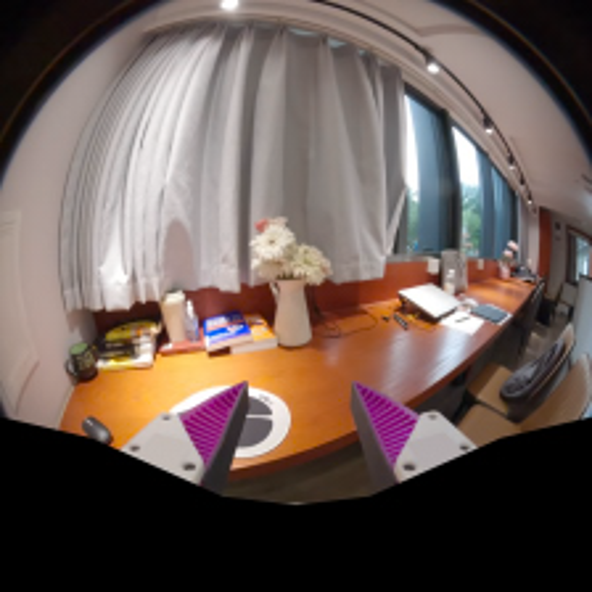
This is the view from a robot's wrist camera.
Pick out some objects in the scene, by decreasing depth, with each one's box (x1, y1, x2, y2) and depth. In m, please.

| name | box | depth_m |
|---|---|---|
| silver laptop | [399, 283, 460, 320] | 0.984 |
| white paper sheet | [439, 312, 484, 336] | 0.840 |
| white flower vase | [270, 280, 312, 346] | 0.718 |
| blue book | [204, 312, 254, 352] | 0.714 |
| clear plastic bottle | [185, 301, 198, 341] | 0.672 |
| white flower | [251, 259, 283, 280] | 0.650 |
| white flower | [293, 246, 330, 285] | 0.636 |
| white flower | [251, 222, 296, 262] | 0.607 |
| round white mat | [169, 386, 291, 457] | 0.424 |

